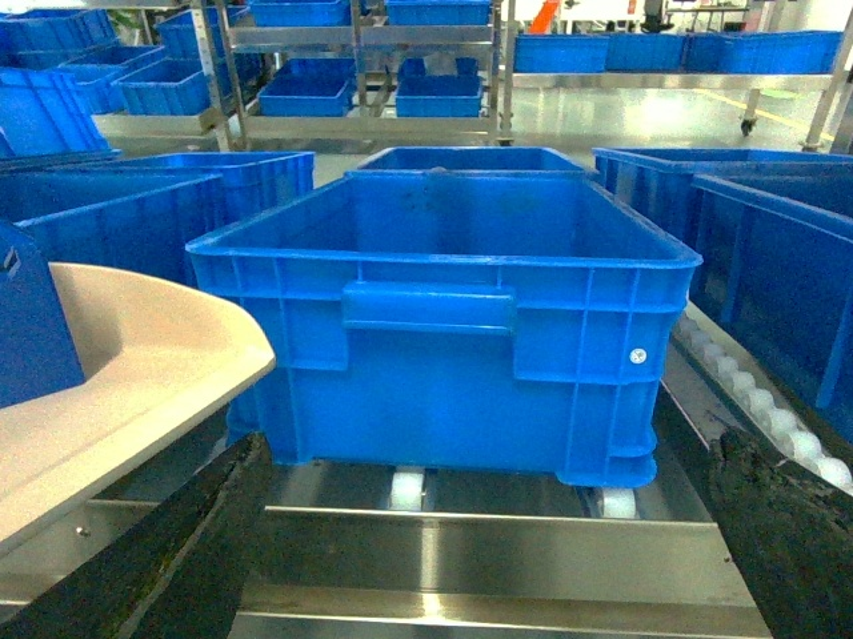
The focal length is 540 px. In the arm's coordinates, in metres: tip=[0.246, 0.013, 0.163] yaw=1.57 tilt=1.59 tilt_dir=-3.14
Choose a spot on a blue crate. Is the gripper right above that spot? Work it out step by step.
Blue crate: pixel (467, 318)
Going straight down, the gripper lands: below the image
Offset right in the image ~ 0.005 m
Offset up in the image ~ 0.190 m
Image right, in the arm's axes = (cos(yaw), sin(yaw)) = (cos(1.57), sin(1.57)) = (0.001, 1.000)
Image up, in the arm's axes = (-sin(yaw), cos(yaw)) = (-1.000, 0.001)
Move = offset right * image right + offset up * image up = 0.005 * (0.001, 1.000) + 0.190 * (-1.000, 0.001) = (-0.190, 0.005) m
Target = tip + move = (0.246, 0.013) + (-0.190, 0.005) = (0.056, 0.018) m
Length of the move = sqrt((-0.190)**2 + 0.005**2) = 0.190 m
Lined up (within 0.02 m)? 0.190 >= 0.02, so no
